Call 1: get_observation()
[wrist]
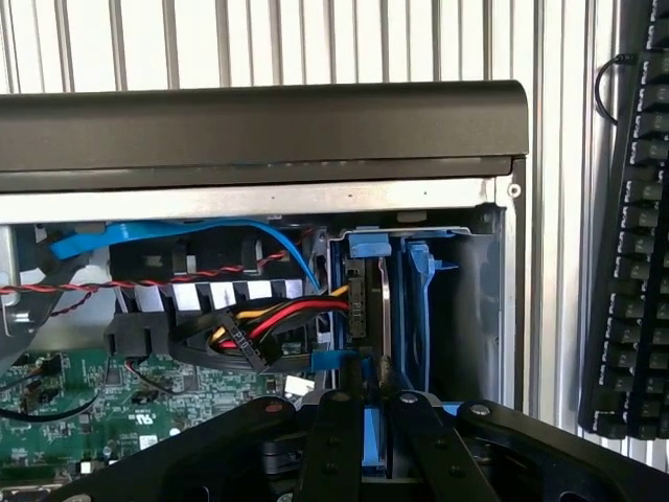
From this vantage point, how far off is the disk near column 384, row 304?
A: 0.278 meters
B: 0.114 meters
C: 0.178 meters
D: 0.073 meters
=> C
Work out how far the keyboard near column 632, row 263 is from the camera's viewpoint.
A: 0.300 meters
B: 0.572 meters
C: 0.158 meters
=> A
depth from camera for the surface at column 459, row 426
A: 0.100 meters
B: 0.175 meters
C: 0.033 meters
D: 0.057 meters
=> A
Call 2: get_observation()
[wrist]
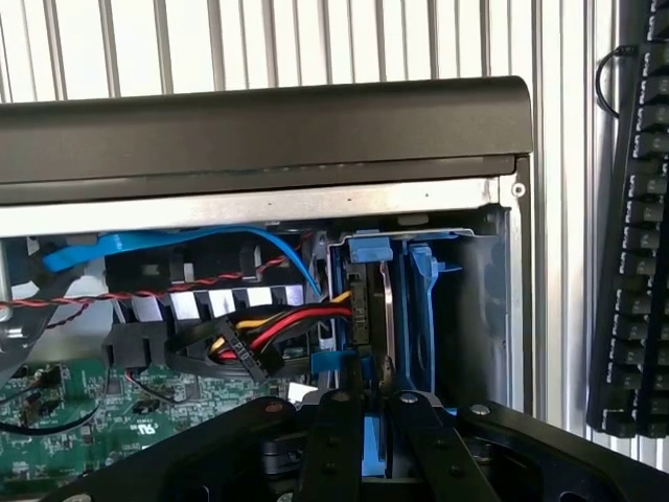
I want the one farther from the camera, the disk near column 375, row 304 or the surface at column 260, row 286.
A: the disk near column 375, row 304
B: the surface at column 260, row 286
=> B
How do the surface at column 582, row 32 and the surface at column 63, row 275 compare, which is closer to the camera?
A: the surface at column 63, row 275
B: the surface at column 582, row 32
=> A
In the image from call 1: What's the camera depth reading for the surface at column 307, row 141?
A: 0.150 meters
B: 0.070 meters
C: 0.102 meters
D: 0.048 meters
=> A
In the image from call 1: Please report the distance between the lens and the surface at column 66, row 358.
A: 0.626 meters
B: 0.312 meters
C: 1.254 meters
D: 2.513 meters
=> B
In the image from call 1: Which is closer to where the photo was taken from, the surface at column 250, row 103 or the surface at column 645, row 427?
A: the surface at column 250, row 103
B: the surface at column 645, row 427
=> A
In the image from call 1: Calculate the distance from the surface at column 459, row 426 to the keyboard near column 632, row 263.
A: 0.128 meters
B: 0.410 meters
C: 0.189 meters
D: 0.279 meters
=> D
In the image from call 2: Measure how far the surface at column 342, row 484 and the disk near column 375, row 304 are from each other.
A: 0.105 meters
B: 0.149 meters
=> A
